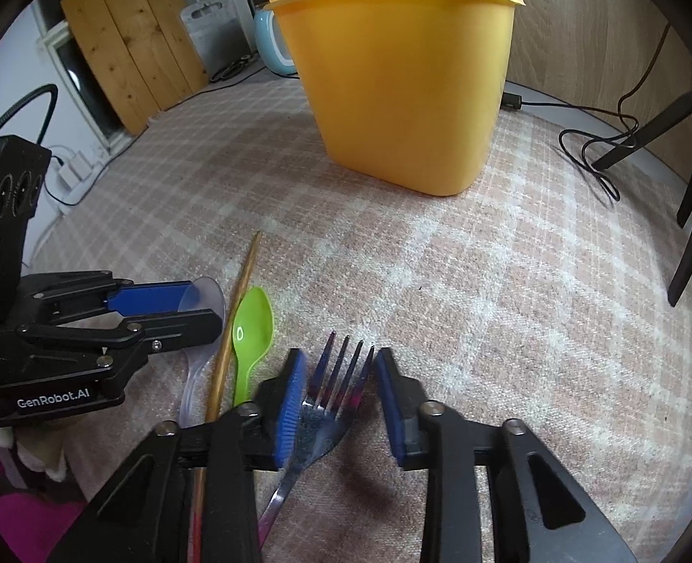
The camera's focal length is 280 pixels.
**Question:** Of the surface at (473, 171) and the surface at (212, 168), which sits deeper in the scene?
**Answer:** The surface at (212, 168).

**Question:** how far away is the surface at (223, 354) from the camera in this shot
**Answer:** 13.5 centimeters.

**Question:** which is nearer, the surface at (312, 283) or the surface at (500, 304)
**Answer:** The surface at (500, 304).

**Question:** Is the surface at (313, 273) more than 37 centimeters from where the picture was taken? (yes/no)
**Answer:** No.

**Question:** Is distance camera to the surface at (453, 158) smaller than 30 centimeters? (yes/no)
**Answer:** Yes.

